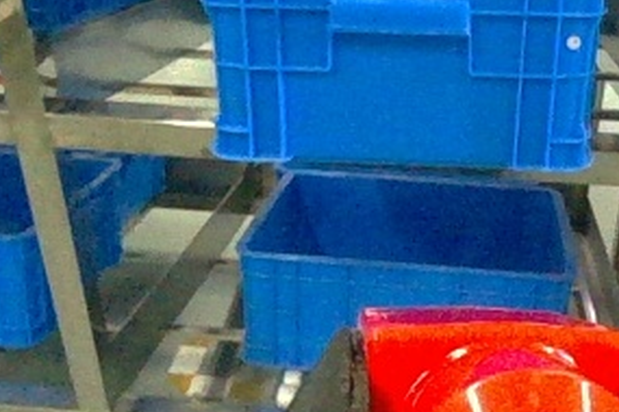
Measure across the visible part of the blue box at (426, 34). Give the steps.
Physical size ≈ 29.7 cm
Endpoints: (214, 28), (596, 40)
Apparent size = √((596 − 214)² + (40 − 28)²) = 382 px
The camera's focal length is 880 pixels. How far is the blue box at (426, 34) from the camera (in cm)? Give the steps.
Distance from the camera = focal length × physical size ÷ apparent size = 880 × 29.7 ÷ 382 = 68.4 cm
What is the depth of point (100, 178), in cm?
131.2
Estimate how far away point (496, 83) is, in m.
0.69
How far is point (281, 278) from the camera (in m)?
1.08
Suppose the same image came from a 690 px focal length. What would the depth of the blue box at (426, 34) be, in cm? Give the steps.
Distance from the camera = focal length × physical size ÷ apparent size = 690 × 29.7 ÷ 382 = 53.6 cm
